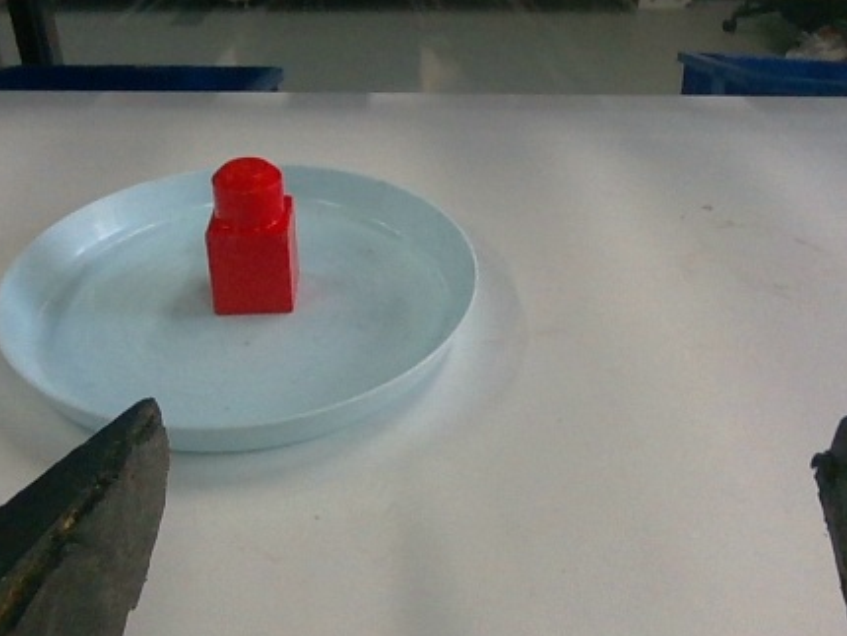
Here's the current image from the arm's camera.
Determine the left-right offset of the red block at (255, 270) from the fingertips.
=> About 7.7 cm left, I think.
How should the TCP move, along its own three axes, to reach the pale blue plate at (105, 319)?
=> Shift 13.8 cm left, 10.9 cm down and 17.8 cm forward.
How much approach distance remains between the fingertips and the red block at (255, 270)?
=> 18.2 cm from the fingertips.
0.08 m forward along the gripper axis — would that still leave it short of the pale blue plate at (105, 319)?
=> Yep.
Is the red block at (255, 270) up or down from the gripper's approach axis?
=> To aim directly at the red block at (255, 270), the end effector must shift, in its own frame, down.
